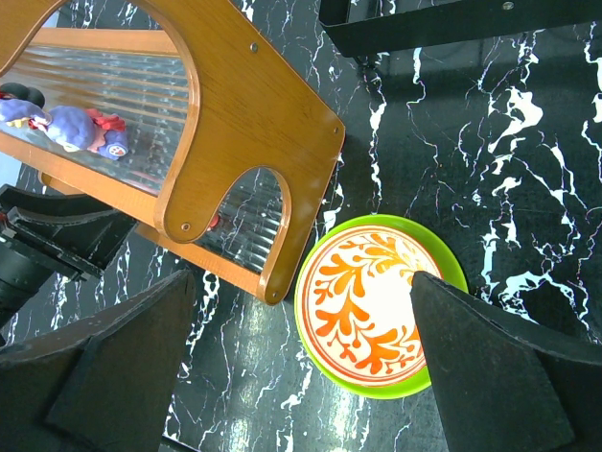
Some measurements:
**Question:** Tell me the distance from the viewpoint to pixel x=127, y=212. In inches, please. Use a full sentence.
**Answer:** The camera depth at pixel x=127, y=212 is 10.8 inches.

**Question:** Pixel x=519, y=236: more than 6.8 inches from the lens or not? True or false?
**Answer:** true

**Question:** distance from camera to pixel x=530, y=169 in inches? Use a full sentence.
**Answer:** The distance from the camera to pixel x=530, y=169 comes out to 11.4 inches.

